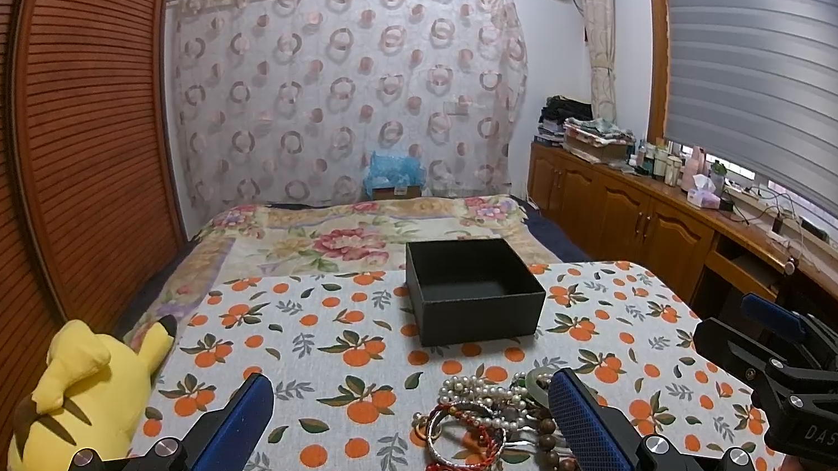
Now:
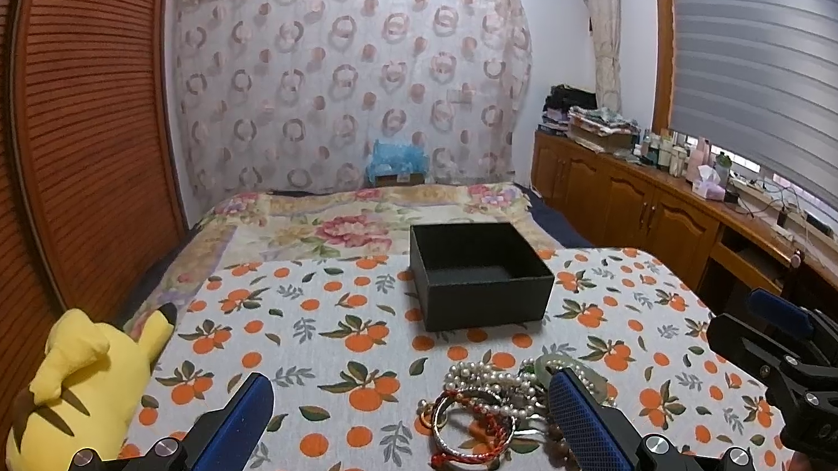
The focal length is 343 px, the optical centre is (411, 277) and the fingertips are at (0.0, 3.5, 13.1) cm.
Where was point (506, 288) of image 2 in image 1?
[499, 304]
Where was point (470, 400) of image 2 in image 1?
[463, 413]
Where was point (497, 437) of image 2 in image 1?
[489, 448]
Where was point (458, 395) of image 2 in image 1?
[451, 408]
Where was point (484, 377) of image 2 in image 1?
[477, 390]
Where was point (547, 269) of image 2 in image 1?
[539, 285]
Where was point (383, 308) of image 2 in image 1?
[380, 324]
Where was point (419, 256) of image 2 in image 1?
[414, 273]
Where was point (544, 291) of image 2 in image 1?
[536, 306]
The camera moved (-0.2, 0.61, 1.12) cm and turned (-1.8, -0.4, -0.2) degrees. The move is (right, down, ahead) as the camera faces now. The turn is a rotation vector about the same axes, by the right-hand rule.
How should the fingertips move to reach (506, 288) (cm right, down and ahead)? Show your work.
In image 1: (499, 304)
Lens distortion: small
With the camera's turn undone = (499, 304) rotated by (1.8, 0.4, 0.2) degrees = (501, 294)
Parallax in y = 294 - 288 = 6 px, too small to triangulate
Depth ≈ 31.2 cm
Right of the camera ≈ 8.8 cm
Down from the camera ≈ 1.0 cm
From the fingertips = (right, down, depth) - fingertips = (8.8, 1.0, 31.2) - (0.0, 3.5, 13.1) = (8.8, -2.5, 18.1) cm
Would closing now pinch that exact spot? no
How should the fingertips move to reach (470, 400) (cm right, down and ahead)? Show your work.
In image 1: (463, 413)
Lens distortion: small
With the camera's turn undone = (463, 413) rotated by (1.8, 0.4, 0.2) degrees = (464, 401)
Parallax in x = 464 - 470 = -6 px, too small to triangulate
Depth ≈ 24.9 cm
Right of the camera ≈ 4.5 cm
Down from the camera ≈ 9.4 cm
From the fingertips = (right, down, depth) - fingertips = (4.5, 9.4, 24.9) - (0.0, 3.5, 13.1) = (4.5, 5.9, 11.8) cm
Would closing now pinch that exact spot? no
